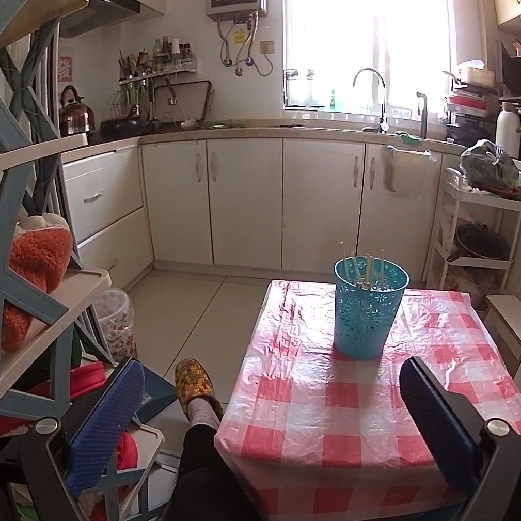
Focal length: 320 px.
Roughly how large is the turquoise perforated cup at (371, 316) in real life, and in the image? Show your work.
True span: about 19.7 cm
Edges: (371, 255), (372, 359)
Span in pixels = sqrt((372 - 371)^2 + (359 - 255)^2) = 104 px
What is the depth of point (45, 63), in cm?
33.5
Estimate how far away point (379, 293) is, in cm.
48.3
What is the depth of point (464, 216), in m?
1.282
